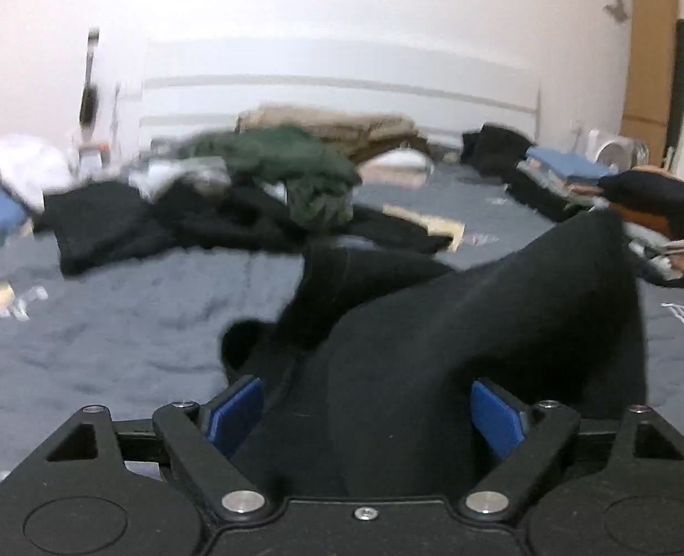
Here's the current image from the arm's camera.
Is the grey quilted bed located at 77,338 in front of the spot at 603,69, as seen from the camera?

Yep

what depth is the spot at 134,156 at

1.56 m

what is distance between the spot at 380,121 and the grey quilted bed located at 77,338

1.24 m

